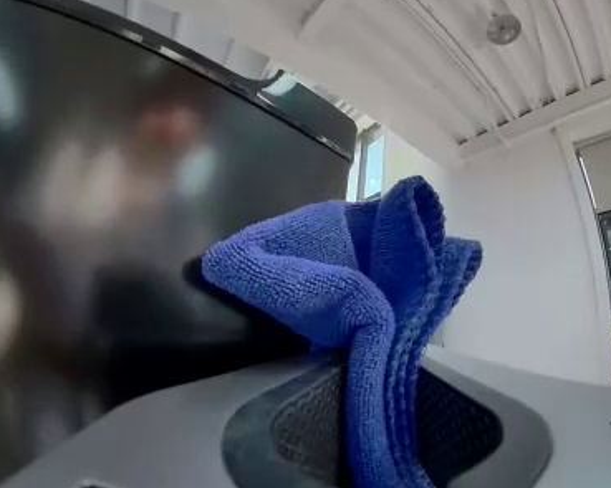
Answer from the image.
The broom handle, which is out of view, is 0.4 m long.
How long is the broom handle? The broom handle is 0.4 m long.
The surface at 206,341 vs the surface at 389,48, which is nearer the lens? the surface at 206,341
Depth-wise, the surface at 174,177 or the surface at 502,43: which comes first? the surface at 174,177
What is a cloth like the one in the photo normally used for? It is normally used for wiping and cleaning surfaces.
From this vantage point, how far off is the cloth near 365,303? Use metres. 0.086m
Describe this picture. A gripper is holding a folded blue cloth beside a large glossy black surface, in a room with white walls and a white ribbed ceiling.
